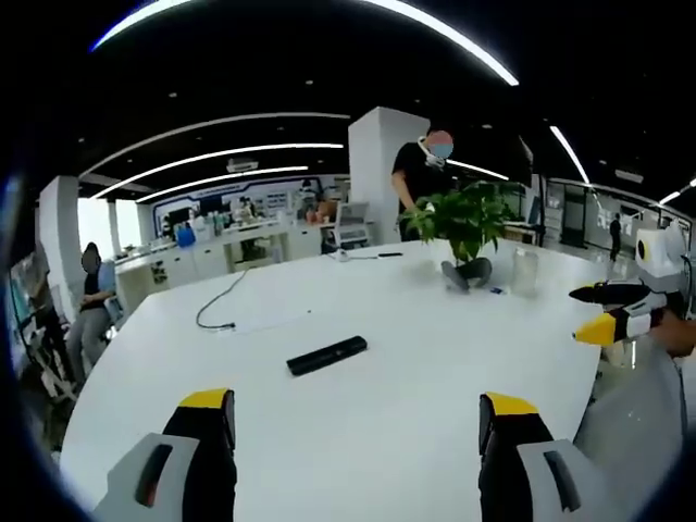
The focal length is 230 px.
What distance is there between the spot at 389,110 and the white office table at pixel 434,358? 11.0 ft
Find the depth of the white office table at pixel 434,358. 1.2 ft
I'm checking: the spot at 218,248 further than 5 ft from the camera? yes
Work out how far the spot at 270,182 is from the camera's viewpoint. 14.2 ft
What's the distance to the spot at 309,314 from the camera position? 1.8 ft
Can you tell how far the spot at 306,224 is from the camera? 9.1 ft
